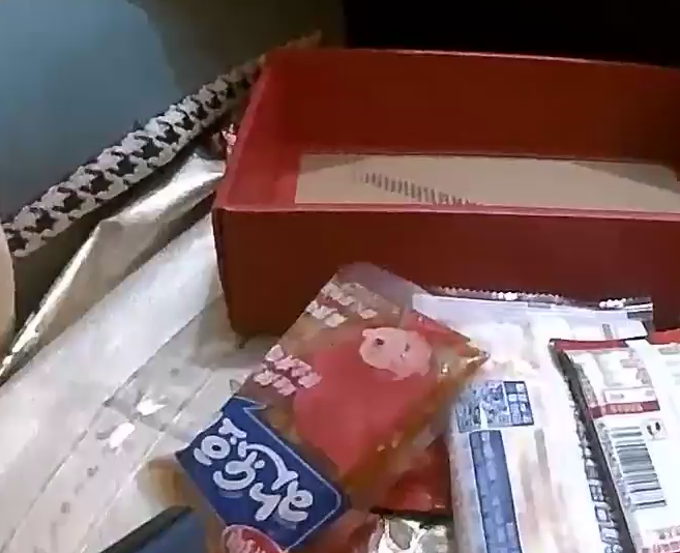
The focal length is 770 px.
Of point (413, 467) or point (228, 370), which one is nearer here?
point (413, 467)

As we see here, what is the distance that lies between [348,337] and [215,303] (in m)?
0.113

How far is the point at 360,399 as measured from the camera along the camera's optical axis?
267mm

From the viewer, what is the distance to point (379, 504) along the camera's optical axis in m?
0.269

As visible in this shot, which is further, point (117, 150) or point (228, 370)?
point (117, 150)

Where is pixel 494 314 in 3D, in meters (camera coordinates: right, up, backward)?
(0.059, -0.014, -0.291)

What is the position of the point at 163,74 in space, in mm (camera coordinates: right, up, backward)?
(-101, 113, -414)

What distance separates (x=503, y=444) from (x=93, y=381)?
190 millimetres

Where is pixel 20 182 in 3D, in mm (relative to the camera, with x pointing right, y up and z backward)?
(-153, 46, -344)

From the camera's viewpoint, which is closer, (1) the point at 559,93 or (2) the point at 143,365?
(2) the point at 143,365

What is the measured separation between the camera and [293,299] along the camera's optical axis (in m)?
0.344

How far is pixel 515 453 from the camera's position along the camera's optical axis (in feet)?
0.814

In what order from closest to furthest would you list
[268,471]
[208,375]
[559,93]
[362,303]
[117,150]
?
[268,471] → [362,303] → [208,375] → [117,150] → [559,93]

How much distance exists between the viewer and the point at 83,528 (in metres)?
0.278

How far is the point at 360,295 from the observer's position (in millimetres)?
306

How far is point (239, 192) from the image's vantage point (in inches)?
13.72

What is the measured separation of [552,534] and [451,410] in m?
0.056

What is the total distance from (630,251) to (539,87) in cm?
17.9

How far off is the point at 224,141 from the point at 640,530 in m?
0.336

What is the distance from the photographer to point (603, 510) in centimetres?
23.6

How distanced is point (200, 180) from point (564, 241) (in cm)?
21.5

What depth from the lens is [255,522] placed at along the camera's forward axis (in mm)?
251

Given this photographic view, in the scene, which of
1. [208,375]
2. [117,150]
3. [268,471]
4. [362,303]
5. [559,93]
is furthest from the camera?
[559,93]
